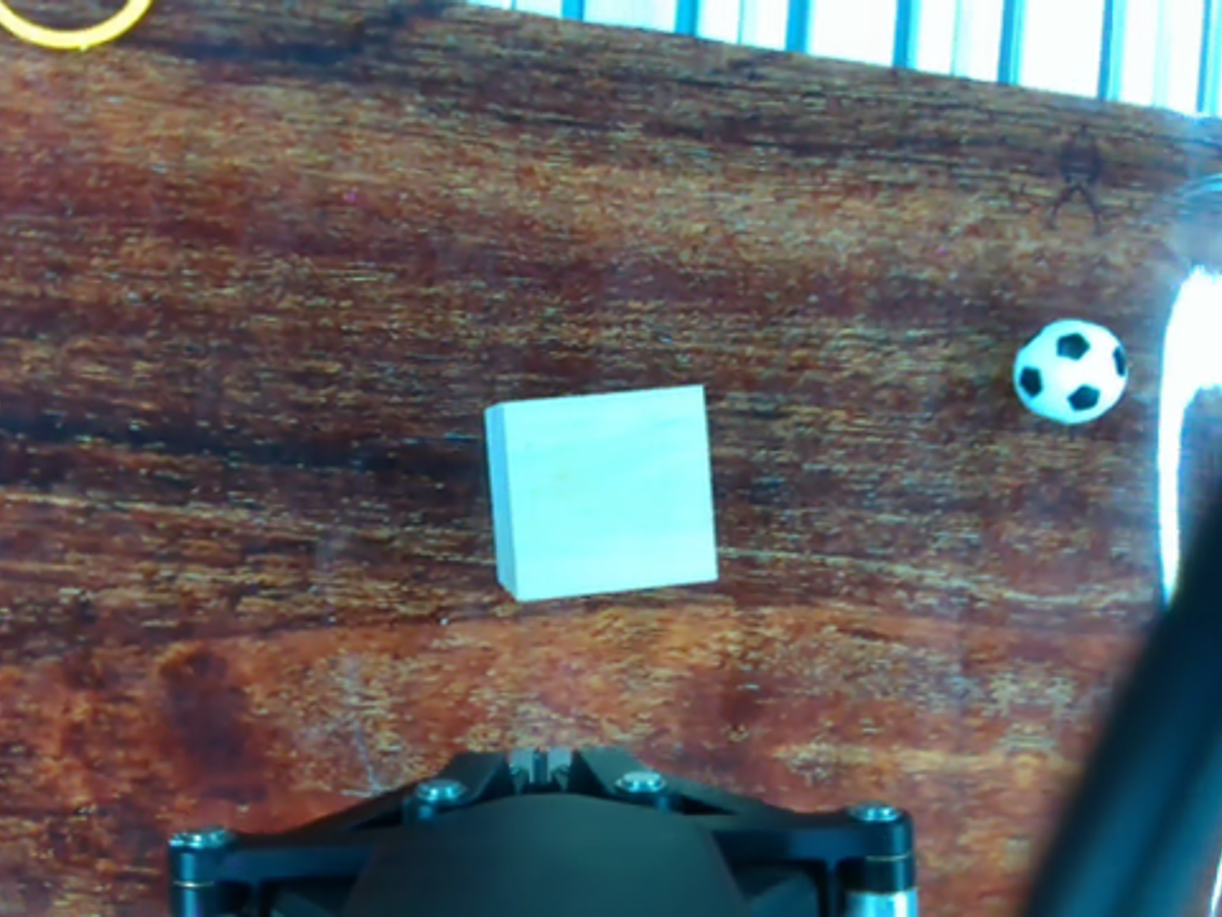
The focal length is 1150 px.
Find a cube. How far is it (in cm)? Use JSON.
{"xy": [602, 492], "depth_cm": 34.0}
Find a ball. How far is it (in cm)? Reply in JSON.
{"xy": [1070, 370], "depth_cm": 38.9}
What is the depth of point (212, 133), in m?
0.380
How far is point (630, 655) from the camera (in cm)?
40.3
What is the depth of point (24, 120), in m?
0.371
